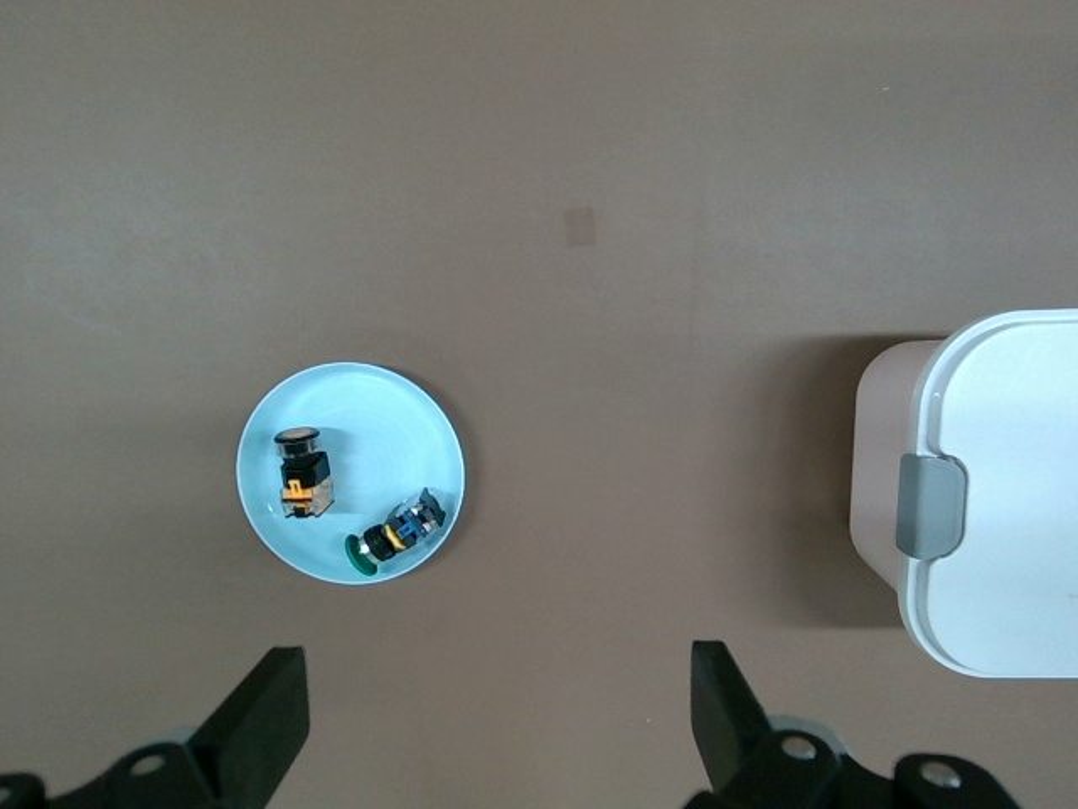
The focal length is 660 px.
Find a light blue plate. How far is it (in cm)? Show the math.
Location: (391, 442)
Opposite edges: (269, 392), (430, 553)
Apparent size = √((430 − 269)² + (553 − 392)²) = 228 px
Real size ≈ 18.5 cm
Depth = focal length × real size / apparent size = 660 × 18.5 / 228 = 53.6 cm
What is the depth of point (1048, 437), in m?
0.396
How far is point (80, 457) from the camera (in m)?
0.546
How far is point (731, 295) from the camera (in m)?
0.532
